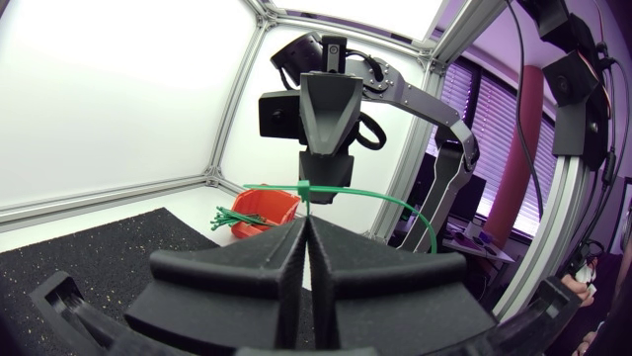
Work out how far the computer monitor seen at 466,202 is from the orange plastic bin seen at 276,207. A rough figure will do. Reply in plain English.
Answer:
Going straight from the computer monitor seen at 466,202 to the orange plastic bin seen at 276,207 covers 164 centimeters.
